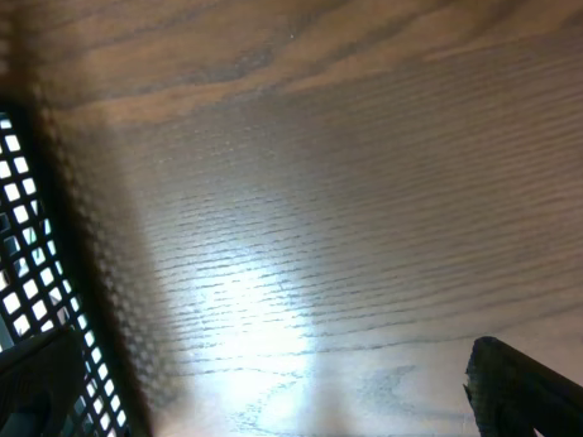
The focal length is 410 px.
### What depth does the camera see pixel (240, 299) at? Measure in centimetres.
around 25.9cm

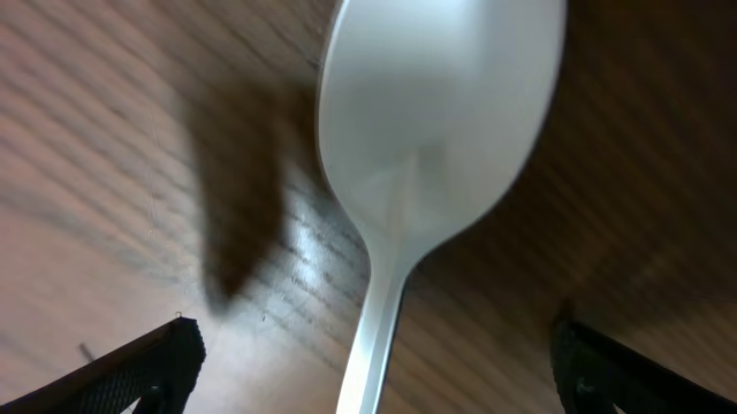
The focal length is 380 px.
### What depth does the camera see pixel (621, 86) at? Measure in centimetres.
around 7.0cm

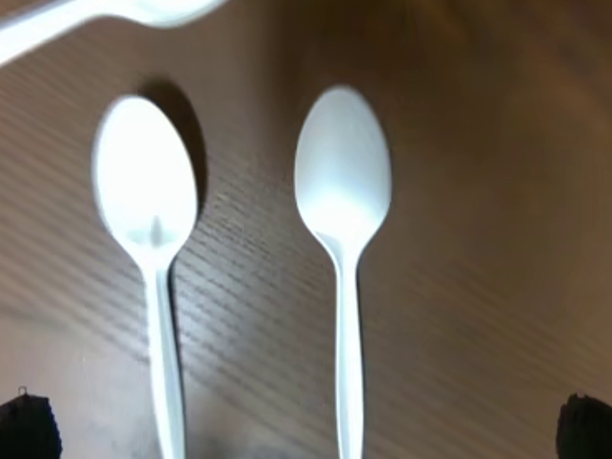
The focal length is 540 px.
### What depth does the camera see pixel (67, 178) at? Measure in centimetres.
around 21.3cm

